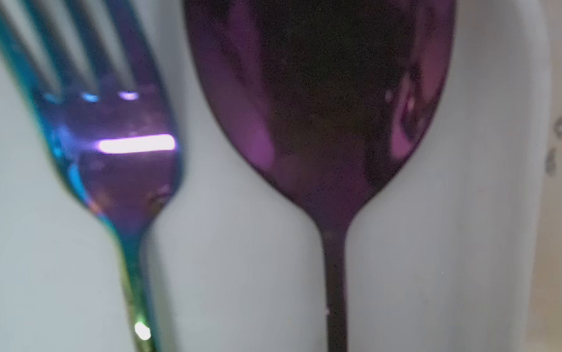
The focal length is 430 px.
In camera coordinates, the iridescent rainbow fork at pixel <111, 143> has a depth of 0.082 m.
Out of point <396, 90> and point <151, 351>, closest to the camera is point <396, 90>.
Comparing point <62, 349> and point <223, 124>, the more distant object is point <62, 349>.
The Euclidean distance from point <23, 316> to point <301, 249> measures 0.058 m.
